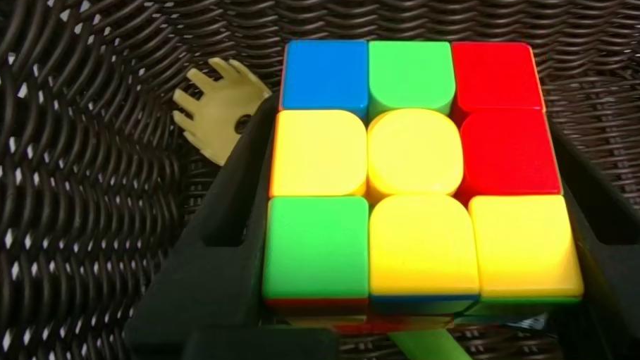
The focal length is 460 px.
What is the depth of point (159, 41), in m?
0.17
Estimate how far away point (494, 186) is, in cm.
9.1
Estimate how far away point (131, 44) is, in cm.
16.6
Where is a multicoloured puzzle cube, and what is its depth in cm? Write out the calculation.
Position in the image: (418, 224)
Edges: (271, 180), (560, 184)
Size in the image = √((560 − 271)² + (184 − 180)²) = 289 px
Physical size ≈ 5.8 cm
Depth = focal length × physical size ÷ size in the image = 460 × 5.8 ÷ 289 = 9.2 cm
